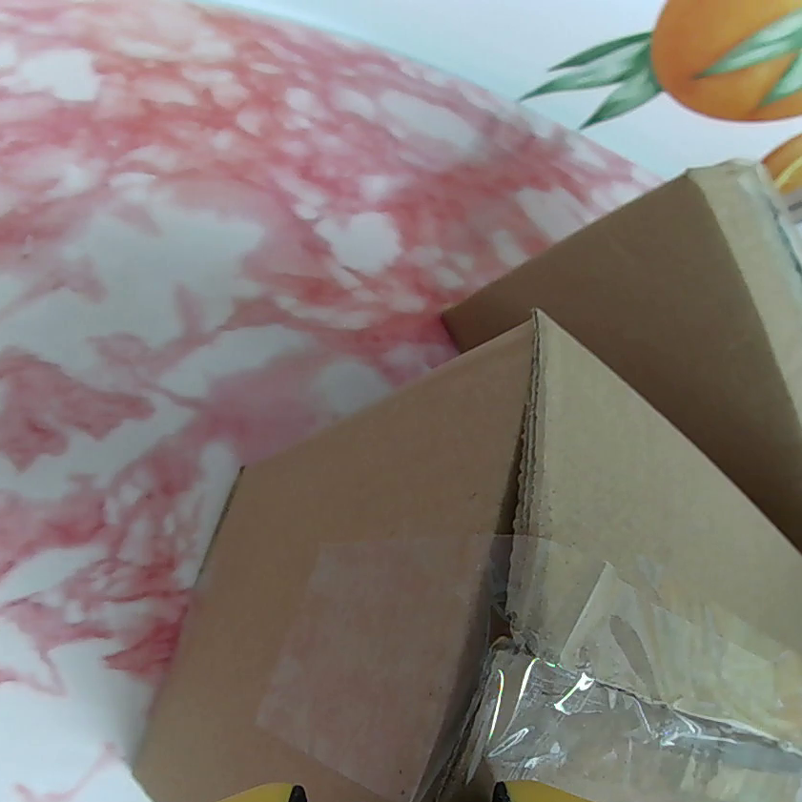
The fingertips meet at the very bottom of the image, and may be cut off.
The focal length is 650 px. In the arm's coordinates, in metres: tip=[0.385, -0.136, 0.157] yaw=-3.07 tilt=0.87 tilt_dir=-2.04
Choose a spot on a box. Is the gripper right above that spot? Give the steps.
Box: pixel (500, 574)
Where the gripper would land: (162, 709)
Error right in the picture: about 0.021 m
Error up in the picture: about 0.035 m
Picture right, in the arm's axes = (cos(yaw), sin(yaw)) = (cos(-3.07), sin(-3.07)) = (-0.997, -0.072)
Picture up, in the arm's axes = (-sin(yaw), cos(yaw)) = (0.072, -0.997)
Move = error right * picture right + error up * picture up = 0.021 * (-0.997, -0.072) + 0.035 * (0.072, -0.997) = (-0.018, -0.036) m
Target = tip + move = (0.385, -0.136) + (-0.018, -0.036) = (0.367, -0.172) m
Distance to move = sqrt((-0.018)^2 + (-0.036)^2) = 0.040 m
Lined up (within 0.02 m)? 0.040 >= 0.02, so no
